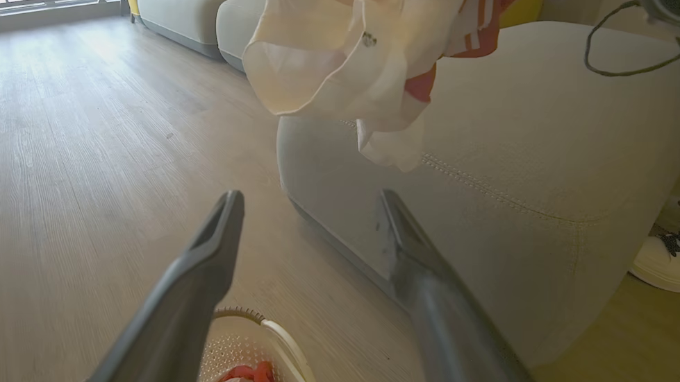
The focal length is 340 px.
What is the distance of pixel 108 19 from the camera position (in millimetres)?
2618

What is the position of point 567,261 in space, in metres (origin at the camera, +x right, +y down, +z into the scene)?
(0.236, 0.073, 0.372)

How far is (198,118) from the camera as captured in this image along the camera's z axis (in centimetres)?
124.2

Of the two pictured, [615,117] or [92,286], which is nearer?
[615,117]

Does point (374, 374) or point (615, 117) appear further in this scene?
point (374, 374)

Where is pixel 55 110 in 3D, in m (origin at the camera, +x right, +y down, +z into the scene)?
(-1.143, -0.319, 1.255)

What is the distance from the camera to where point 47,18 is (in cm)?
244.7

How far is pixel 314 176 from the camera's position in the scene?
626 millimetres

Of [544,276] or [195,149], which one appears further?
[195,149]

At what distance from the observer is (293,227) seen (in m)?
0.823

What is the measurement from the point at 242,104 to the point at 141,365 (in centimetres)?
140.6

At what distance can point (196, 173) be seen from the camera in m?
0.966

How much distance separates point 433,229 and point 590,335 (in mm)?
453

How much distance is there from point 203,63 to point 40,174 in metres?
1.063

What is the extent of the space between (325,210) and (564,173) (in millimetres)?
375

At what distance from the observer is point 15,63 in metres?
1.705

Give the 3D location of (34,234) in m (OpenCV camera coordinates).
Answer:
(-0.710, 0.105, 0.744)

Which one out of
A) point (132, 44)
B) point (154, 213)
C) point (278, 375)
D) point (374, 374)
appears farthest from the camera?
point (132, 44)

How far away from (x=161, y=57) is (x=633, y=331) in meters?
2.220

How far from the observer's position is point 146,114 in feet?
4.110

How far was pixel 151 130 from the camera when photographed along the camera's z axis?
3.791 ft

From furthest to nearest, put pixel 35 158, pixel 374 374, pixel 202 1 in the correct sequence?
pixel 202 1, pixel 35 158, pixel 374 374

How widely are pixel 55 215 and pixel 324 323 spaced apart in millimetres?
717
